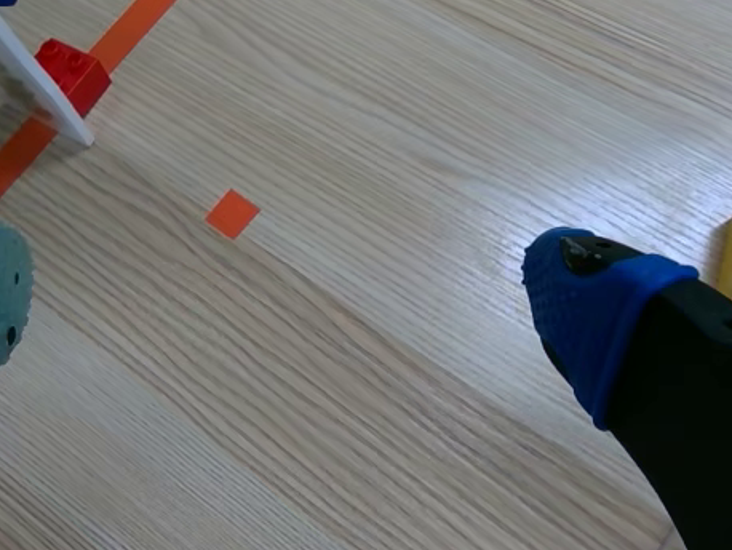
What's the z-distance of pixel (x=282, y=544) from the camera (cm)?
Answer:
I'd say 26.3 centimeters.
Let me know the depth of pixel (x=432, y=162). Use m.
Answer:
Its depth is about 0.304 meters.
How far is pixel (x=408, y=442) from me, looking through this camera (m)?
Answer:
I'd estimate 0.272 meters.
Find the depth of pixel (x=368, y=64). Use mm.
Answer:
Maybe 318 millimeters.
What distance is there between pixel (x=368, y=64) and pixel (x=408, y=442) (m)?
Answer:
Around 0.186 meters, point to point.
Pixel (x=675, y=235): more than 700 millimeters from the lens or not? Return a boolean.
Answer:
false
